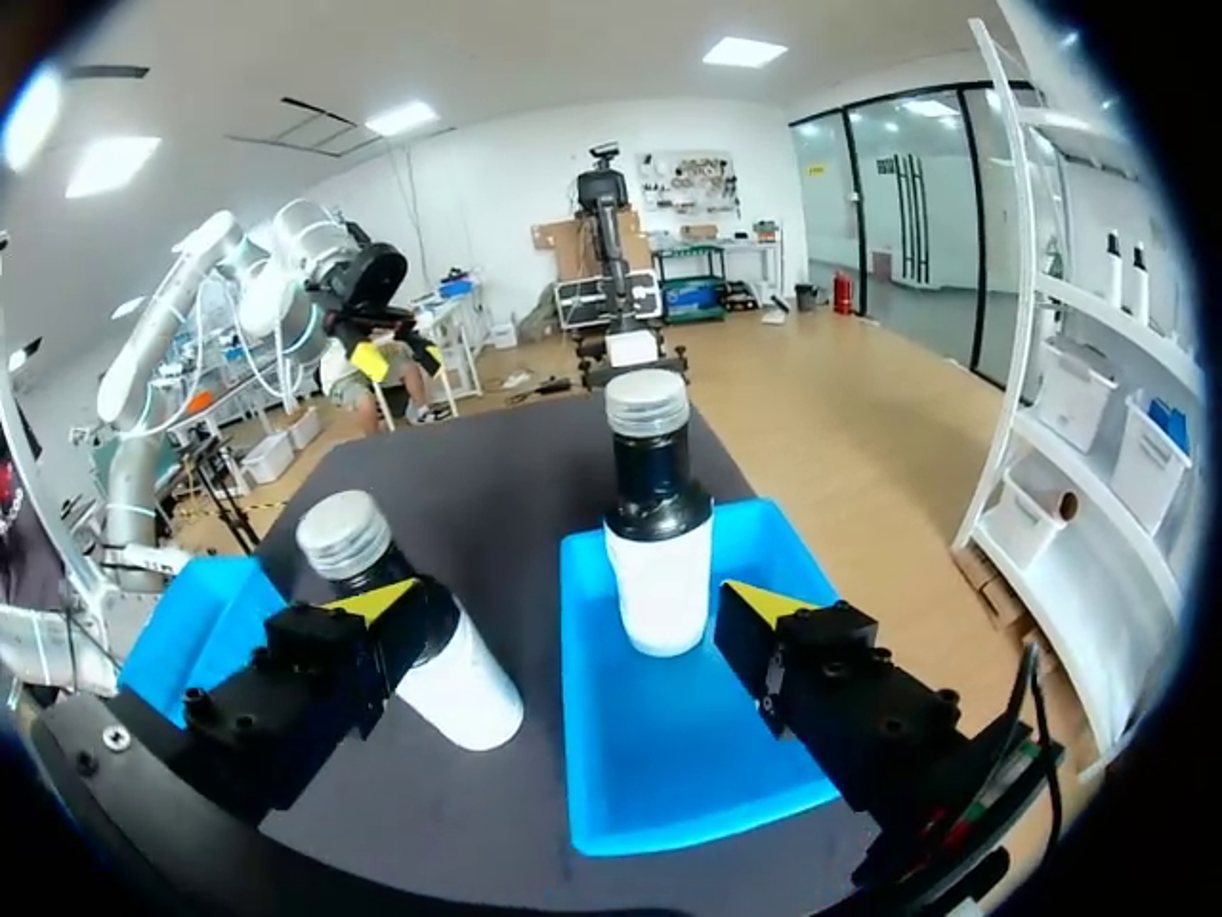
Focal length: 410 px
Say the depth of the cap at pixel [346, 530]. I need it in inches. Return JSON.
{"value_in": 5.4}
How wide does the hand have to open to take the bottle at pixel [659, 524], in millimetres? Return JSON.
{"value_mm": 57}
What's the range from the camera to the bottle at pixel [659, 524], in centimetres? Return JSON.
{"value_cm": 20.7}
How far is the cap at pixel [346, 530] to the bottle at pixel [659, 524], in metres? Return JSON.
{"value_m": 0.150}
